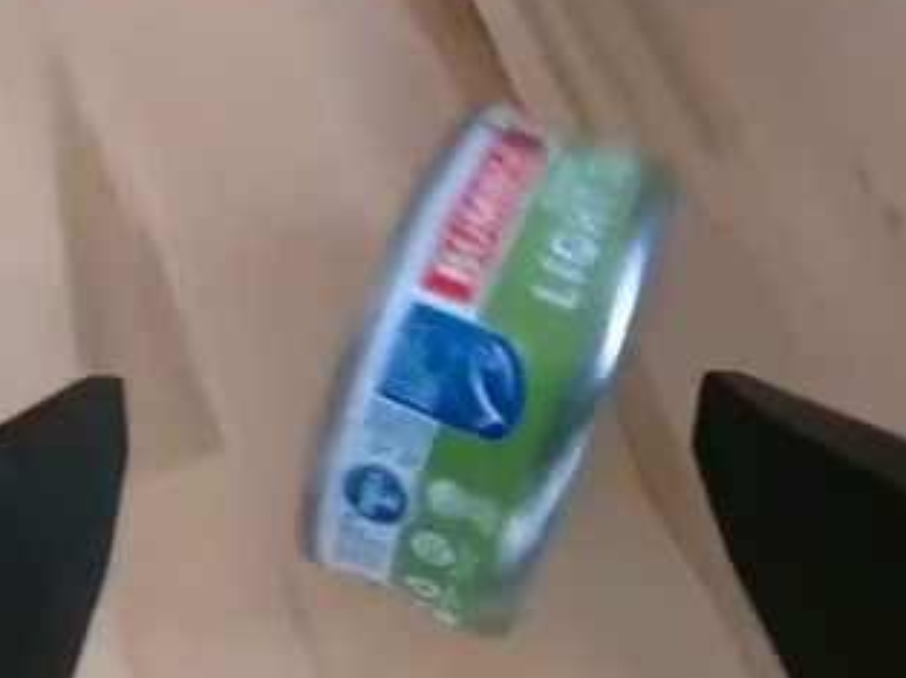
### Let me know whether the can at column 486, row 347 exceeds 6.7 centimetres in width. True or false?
false

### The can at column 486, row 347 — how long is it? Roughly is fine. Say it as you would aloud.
seven centimetres

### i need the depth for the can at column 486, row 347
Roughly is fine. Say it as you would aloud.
twelve centimetres

